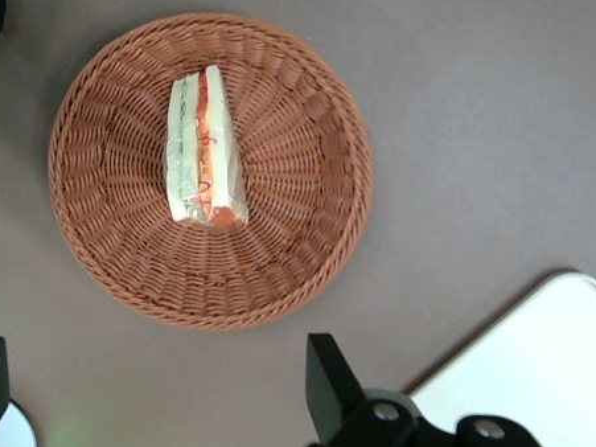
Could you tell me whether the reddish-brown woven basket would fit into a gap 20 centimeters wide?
No
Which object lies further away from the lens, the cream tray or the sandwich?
The cream tray
